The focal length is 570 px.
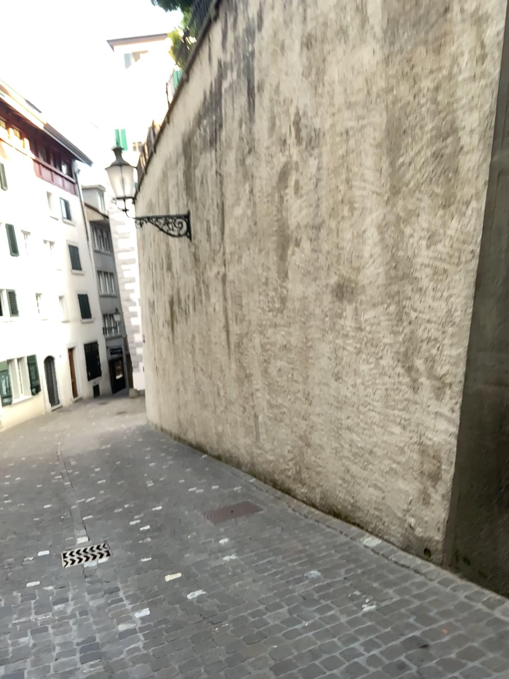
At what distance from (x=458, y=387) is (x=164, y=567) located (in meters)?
2.36

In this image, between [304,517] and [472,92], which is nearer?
[472,92]

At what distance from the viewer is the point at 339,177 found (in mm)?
3879

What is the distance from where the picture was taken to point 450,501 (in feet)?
9.39

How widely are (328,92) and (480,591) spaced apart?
323 cm

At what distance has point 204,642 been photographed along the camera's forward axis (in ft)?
9.14

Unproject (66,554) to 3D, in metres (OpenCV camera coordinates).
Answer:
(-1.46, 1.74, 4.44)

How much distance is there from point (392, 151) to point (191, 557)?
9.80ft

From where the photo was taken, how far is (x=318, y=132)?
416 cm

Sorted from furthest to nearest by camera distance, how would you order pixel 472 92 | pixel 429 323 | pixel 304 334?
pixel 304 334, pixel 429 323, pixel 472 92

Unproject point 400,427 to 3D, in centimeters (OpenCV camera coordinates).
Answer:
(87, 56, 335)

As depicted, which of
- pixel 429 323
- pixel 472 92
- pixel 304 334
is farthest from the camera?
pixel 304 334

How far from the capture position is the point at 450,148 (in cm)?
277

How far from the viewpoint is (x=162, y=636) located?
9.55ft

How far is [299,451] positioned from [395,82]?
3.04 m

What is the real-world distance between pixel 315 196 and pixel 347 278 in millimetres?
793

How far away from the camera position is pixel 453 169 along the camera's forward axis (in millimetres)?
2760

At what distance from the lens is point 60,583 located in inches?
152

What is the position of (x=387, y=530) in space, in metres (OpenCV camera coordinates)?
(0.84, 1.24, 3.55)

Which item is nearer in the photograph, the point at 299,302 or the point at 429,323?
the point at 429,323

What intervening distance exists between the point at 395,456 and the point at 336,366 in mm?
886

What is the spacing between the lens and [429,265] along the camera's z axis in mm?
2986
